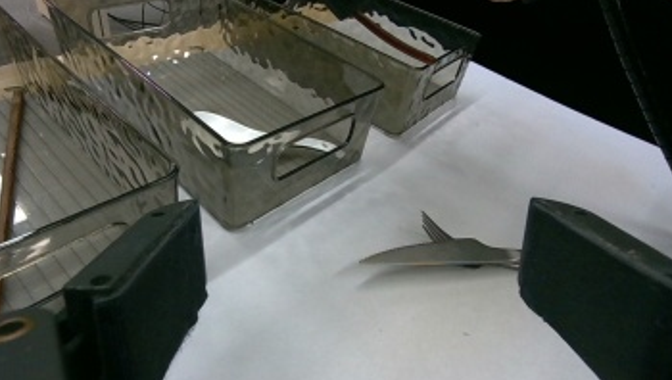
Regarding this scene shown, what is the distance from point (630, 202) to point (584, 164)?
0.197 ft

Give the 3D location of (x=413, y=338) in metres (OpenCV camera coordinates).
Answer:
(0.048, 0.092, 0.257)

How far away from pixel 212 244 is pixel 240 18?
25.6 centimetres

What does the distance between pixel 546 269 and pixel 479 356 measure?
0.19m

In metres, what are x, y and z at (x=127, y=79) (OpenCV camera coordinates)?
(-0.152, -0.080, 0.300)

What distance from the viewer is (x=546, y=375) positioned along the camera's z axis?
0.835 feet

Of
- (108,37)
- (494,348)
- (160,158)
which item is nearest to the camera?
(160,158)

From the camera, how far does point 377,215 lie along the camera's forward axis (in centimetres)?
33.3

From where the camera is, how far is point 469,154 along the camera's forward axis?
42.5 cm

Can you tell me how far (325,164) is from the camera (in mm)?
333

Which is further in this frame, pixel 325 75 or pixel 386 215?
pixel 325 75

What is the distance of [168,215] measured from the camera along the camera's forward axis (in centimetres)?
9.0

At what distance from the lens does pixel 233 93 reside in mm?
424

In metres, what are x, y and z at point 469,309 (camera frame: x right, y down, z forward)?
(0.090, 0.081, 0.281)

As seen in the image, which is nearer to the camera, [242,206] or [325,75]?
[242,206]

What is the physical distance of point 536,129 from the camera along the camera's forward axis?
1.610ft

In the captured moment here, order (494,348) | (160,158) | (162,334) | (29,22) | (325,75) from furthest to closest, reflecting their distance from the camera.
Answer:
1. (29,22)
2. (325,75)
3. (494,348)
4. (160,158)
5. (162,334)

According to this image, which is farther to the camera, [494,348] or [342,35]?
[342,35]

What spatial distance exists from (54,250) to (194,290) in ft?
0.43

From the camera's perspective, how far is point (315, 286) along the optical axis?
27.2 centimetres

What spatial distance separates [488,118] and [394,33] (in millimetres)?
159

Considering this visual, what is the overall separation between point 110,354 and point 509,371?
24.9cm

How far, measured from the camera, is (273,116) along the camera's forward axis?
407 millimetres
